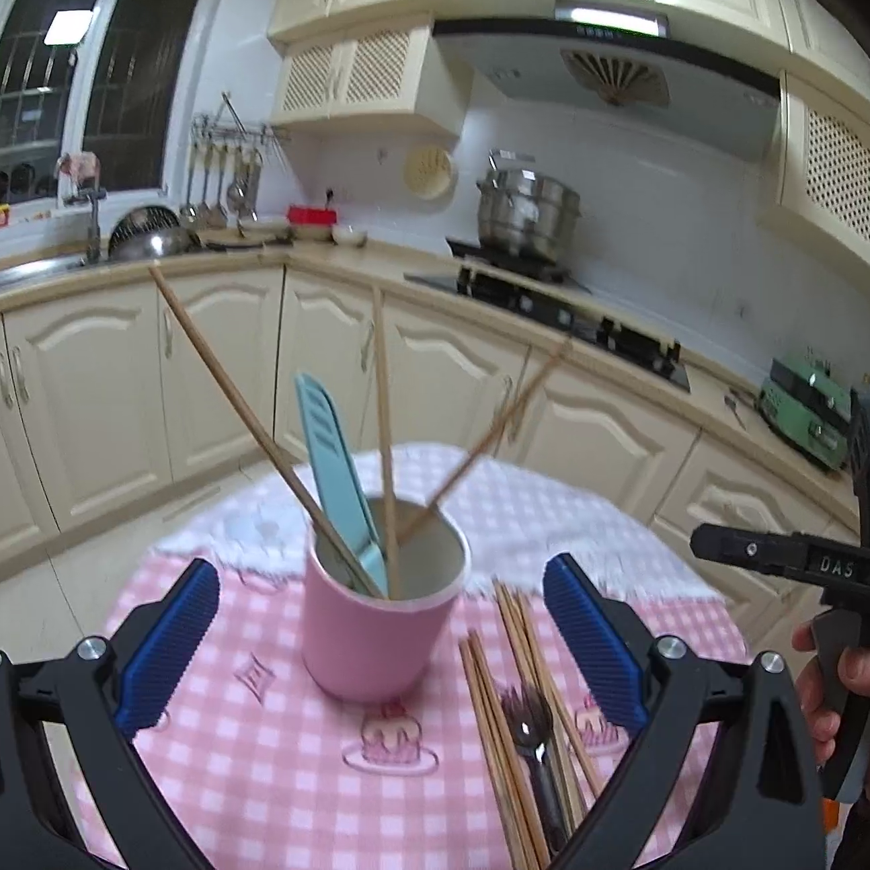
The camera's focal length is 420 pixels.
- What's the distance between the pink checked tablecloth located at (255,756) and the light blue flat-handled utensil located at (333,467)? Answer in meters. A rough figure will do. Format: JSON
- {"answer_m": 0.17}
- If you measured the light blue flat-handled utensil with a tape, what would you get along its longest side? Answer in meters. A rough figure will do. Format: JSON
- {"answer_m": 0.11}
- How much is the distance from the dark fork located at (531,729) to the pink cup located at (383,618)? Answer in meters. A rough figure will do. Format: JSON
- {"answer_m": 0.15}
